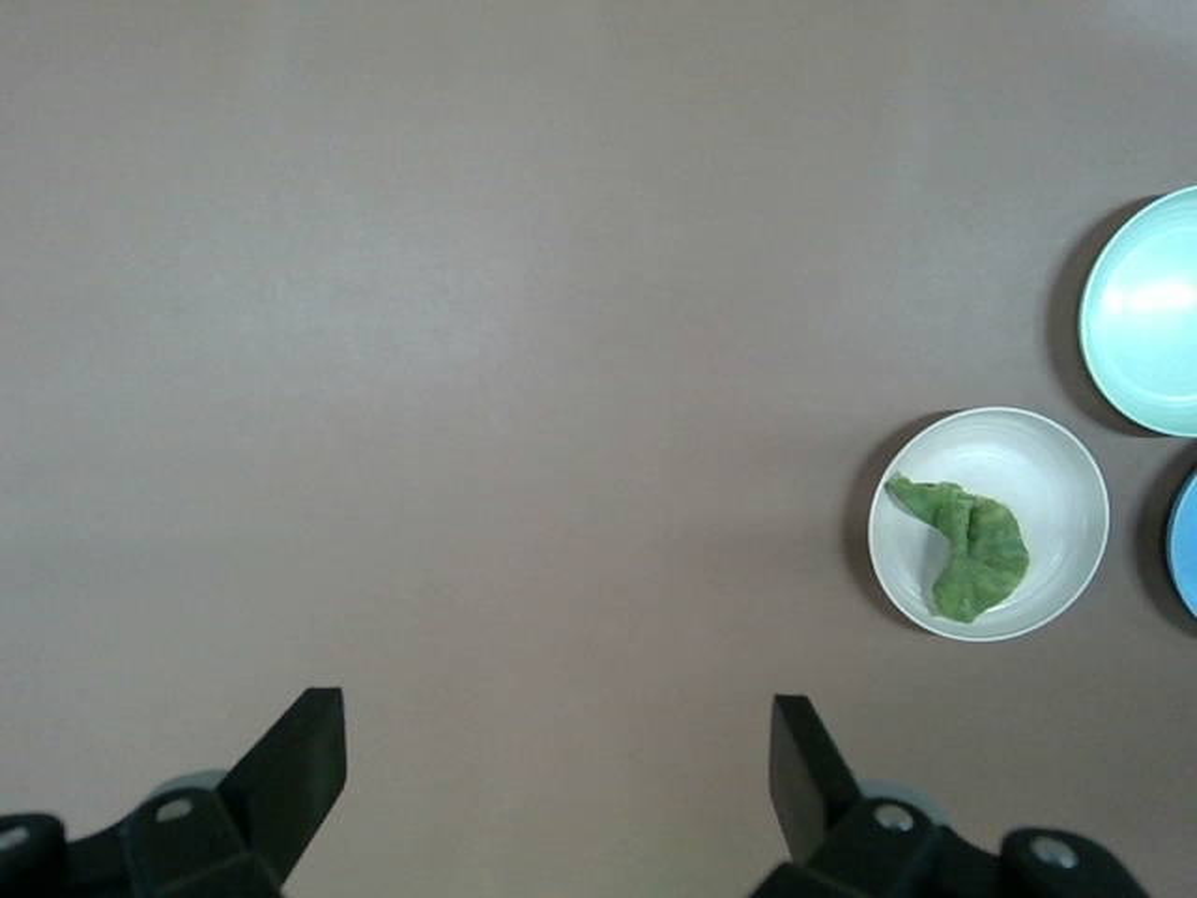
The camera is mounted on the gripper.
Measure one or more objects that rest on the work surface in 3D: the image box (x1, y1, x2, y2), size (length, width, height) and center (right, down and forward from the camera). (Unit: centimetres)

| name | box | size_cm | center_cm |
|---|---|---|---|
| white bowl | [868, 408, 1109, 642] | [19.3, 19.2, 2.3] | [32.5, 6.4, 60.6] |

